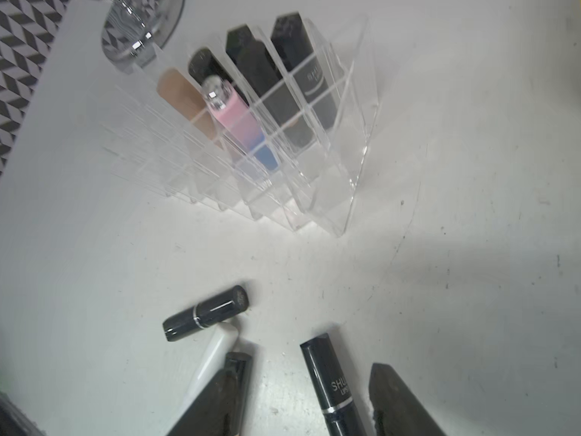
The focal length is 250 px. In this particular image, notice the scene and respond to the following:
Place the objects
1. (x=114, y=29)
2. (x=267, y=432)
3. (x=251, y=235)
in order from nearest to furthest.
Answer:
(x=267, y=432) < (x=251, y=235) < (x=114, y=29)

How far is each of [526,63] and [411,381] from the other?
0.20 metres

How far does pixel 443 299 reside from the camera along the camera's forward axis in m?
0.15

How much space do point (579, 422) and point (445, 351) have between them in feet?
0.20

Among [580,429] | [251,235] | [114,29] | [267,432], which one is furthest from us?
[114,29]

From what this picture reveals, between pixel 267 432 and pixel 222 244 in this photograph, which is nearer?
pixel 267 432

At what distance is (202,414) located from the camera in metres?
0.07

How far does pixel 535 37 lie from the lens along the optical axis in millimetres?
176

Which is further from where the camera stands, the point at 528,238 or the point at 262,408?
the point at 262,408

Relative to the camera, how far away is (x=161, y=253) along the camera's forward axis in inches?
10.04

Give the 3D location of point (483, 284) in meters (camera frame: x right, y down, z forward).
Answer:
(0.113, 0.037, 0.147)

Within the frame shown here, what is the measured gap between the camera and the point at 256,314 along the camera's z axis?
19.6 centimetres

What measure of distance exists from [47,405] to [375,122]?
425mm

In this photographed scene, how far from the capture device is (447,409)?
13.7 cm

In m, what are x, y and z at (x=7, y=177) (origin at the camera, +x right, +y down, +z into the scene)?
(-0.530, -0.069, 0.472)

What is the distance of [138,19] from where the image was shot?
37.9cm

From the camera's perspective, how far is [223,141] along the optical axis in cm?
18.0

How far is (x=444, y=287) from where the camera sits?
0.15 m

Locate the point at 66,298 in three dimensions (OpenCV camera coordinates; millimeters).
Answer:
(-271, 92, 298)

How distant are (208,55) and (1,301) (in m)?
0.46

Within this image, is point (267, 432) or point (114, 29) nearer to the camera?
point (267, 432)

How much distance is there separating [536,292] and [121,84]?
20.19 inches

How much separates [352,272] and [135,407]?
225mm
